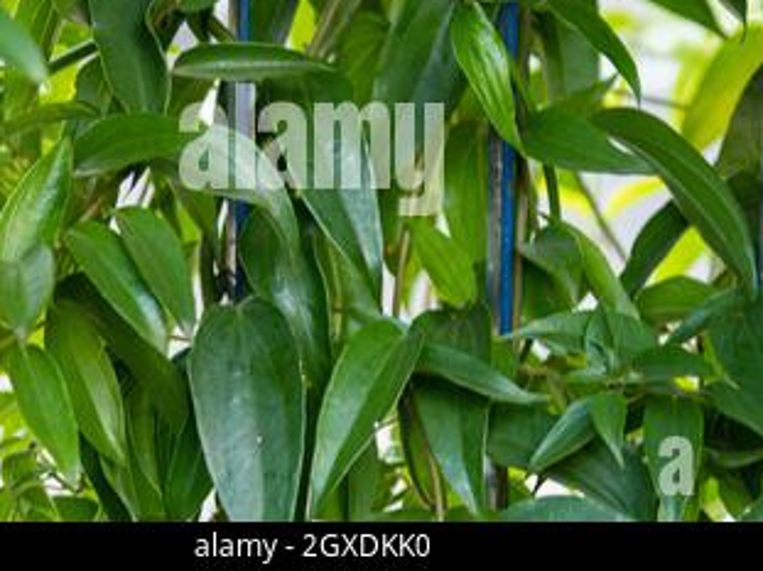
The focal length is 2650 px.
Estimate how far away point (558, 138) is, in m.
1.347
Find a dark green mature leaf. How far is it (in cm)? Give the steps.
Pixel: (251, 410)
Endpoints: (239, 307), (263, 520)
Size in pixels = √((263 − 239)² + (520 − 307)²) = 214 px
Real size ≈ 10.4 cm
Distance = focal length × real size ÷ size in pixels = 2650 × 10.4 ÷ 214 = 128.8 cm
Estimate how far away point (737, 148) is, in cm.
148.0
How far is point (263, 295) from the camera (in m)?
1.323
